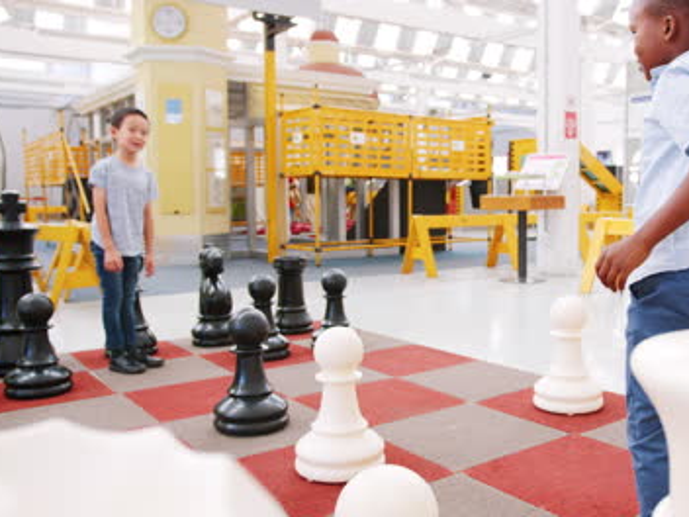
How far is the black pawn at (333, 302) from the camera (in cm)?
365.0
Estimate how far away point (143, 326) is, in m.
3.558
